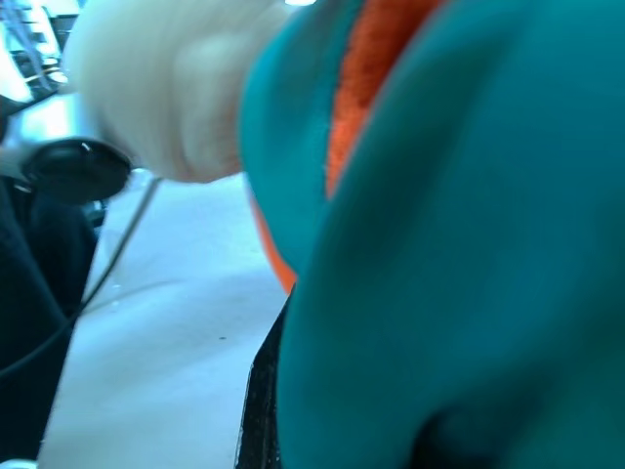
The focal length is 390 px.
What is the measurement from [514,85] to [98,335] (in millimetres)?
356

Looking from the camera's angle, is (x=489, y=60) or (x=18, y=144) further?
(x=18, y=144)

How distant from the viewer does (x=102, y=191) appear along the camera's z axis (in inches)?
9.53

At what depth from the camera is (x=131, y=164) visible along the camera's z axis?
0.761ft

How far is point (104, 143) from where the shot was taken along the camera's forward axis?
219 millimetres

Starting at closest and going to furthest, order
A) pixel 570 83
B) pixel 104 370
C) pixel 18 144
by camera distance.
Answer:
pixel 570 83 → pixel 18 144 → pixel 104 370

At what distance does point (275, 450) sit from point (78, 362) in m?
0.30

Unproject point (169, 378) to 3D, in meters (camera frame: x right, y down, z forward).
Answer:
(-0.100, 0.105, 0.278)

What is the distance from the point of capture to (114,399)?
26.9cm

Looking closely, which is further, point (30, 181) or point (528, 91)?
point (30, 181)

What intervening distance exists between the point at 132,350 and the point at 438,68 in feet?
1.05

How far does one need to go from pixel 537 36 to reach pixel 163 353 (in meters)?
0.31

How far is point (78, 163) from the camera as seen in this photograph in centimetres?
22.7

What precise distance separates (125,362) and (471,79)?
0.32m

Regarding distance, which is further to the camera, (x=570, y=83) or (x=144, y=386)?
(x=144, y=386)

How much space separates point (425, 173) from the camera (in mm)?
52

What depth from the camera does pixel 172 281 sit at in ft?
1.22

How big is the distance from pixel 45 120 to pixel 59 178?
35 mm

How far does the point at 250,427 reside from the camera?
0.213 ft

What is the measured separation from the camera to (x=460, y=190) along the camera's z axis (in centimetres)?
5.1

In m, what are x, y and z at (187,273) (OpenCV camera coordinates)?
(-0.119, 0.038, 0.380)

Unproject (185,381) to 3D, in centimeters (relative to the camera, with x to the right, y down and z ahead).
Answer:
(-8.8, 10.6, 27.4)

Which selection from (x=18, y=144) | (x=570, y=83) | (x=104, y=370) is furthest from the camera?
(x=104, y=370)
